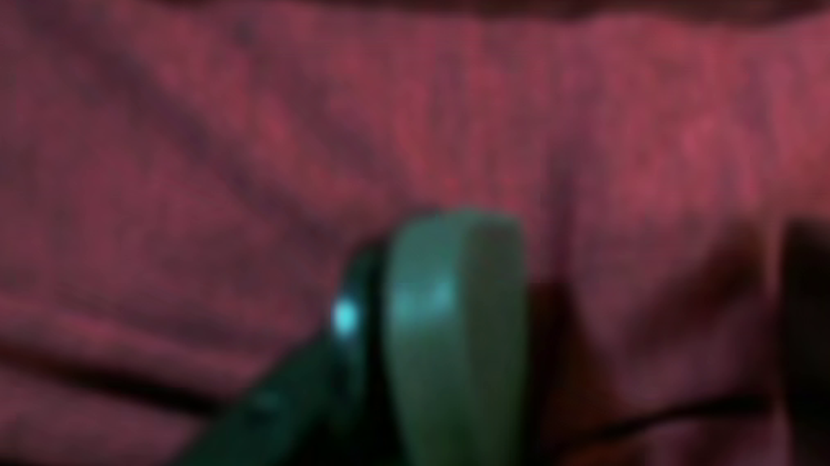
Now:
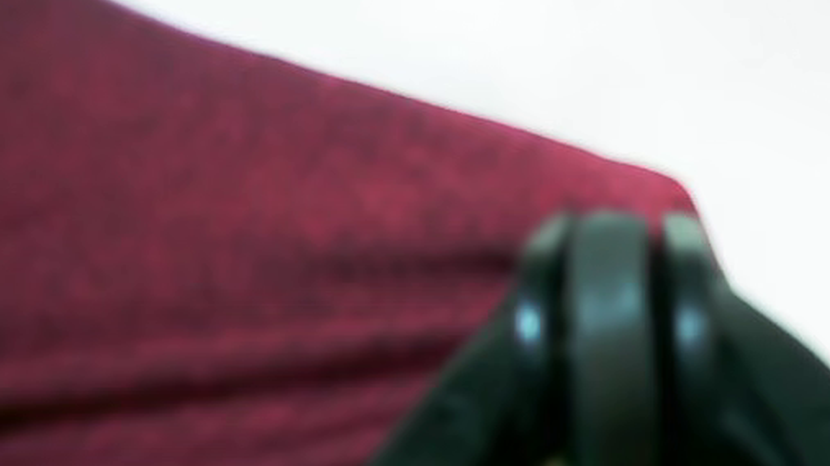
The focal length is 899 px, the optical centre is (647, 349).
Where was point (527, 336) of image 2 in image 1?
on the gripper
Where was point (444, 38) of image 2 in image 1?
out of view
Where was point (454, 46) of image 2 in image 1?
out of view
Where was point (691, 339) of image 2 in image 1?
on the gripper
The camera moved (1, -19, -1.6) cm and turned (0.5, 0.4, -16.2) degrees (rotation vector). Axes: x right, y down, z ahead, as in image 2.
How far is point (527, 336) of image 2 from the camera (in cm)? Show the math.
In image 1: it moves with the camera, so can't triangulate
Depth ≈ 9.4 cm
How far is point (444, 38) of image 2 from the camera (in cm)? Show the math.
In image 1: out of view, so can't triangulate
Depth ≈ 16.3 cm
